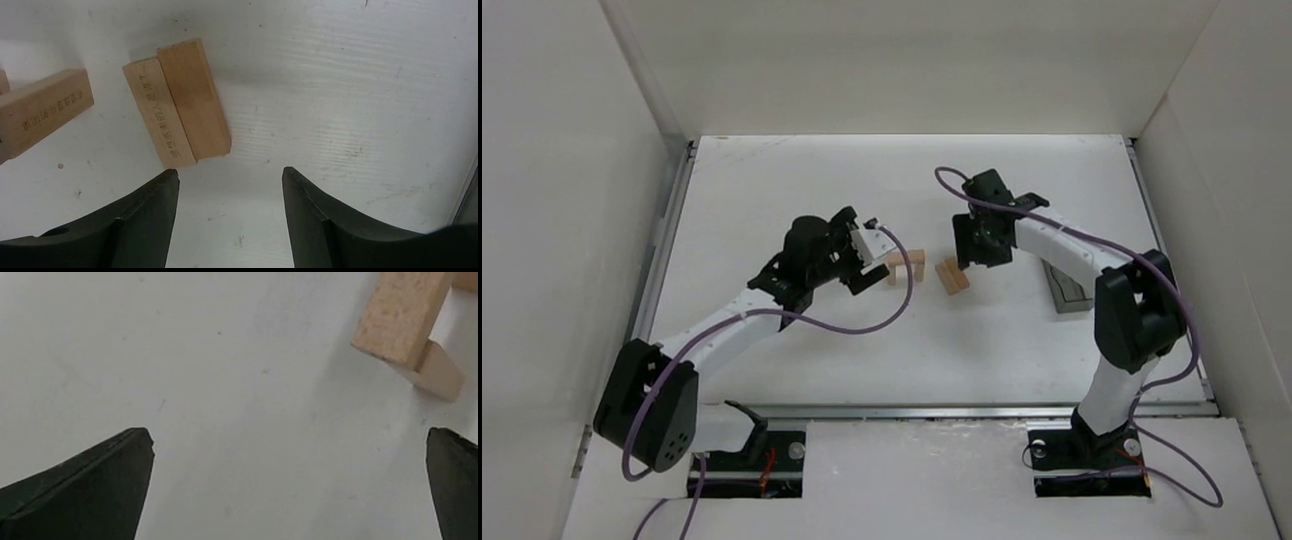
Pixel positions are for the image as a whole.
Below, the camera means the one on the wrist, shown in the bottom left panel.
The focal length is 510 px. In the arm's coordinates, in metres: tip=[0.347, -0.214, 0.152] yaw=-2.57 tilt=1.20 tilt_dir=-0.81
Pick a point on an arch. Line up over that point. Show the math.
Arch: at (422, 272)
Where the gripper would land: (409, 475)
Error right in the picture: about 0.034 m
Error up in the picture: about 0.067 m
Picture right, in the arm's axes = (cos(yaw), sin(yaw)) = (cos(-2.57), sin(-2.57)) = (-0.841, -0.541)
Picture up, in the arm's axes = (-sin(yaw), cos(yaw)) = (0.541, -0.841)
Move = error right * picture right + error up * picture up = 0.034 * (-0.841, -0.541) + 0.067 * (0.541, -0.841) = (0.008, -0.075) m
Goal = tip + move = (0.347, -0.214) + (0.008, -0.075) = (0.355, -0.289) m
Distance to move = sqrt(0.008^2 + (-0.075)^2) = 0.075 m
Lined up before the move (within 0.02 m)? 0.075 >= 0.02, so no
